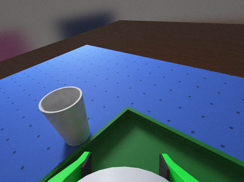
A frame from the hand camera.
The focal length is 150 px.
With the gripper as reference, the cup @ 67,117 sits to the left.
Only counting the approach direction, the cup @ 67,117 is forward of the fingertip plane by 0.073 meters.
